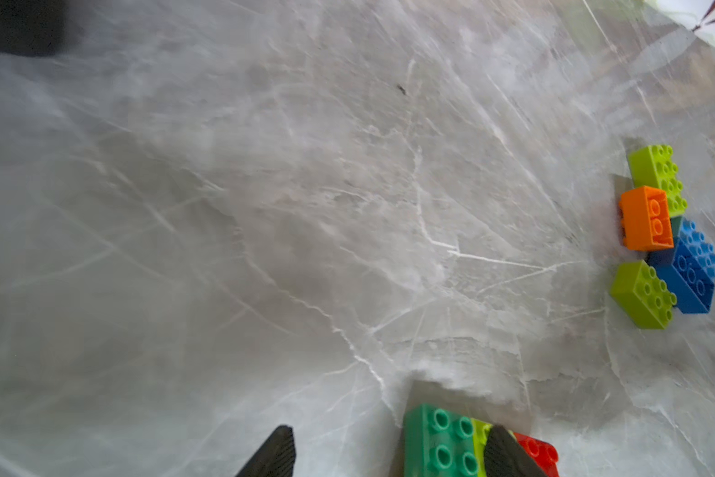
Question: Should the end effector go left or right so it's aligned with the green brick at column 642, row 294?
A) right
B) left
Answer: A

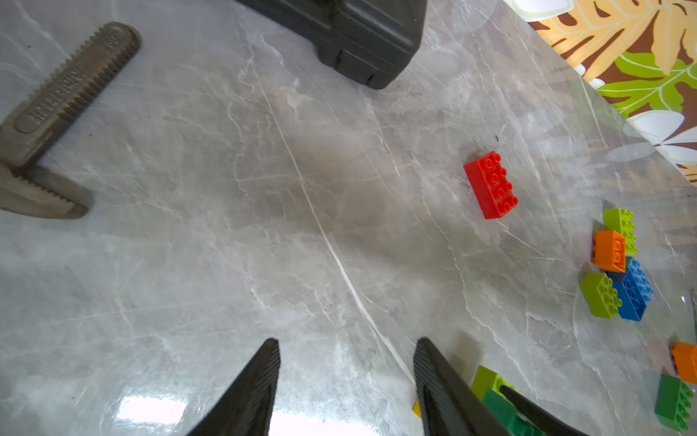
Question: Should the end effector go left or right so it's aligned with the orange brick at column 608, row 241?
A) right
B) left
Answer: A

